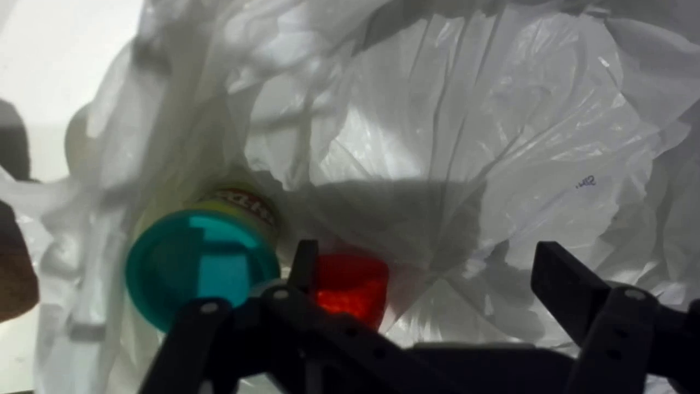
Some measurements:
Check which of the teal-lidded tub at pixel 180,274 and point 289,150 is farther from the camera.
Point 289,150

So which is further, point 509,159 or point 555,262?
Point 509,159

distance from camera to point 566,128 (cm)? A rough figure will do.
17 cm

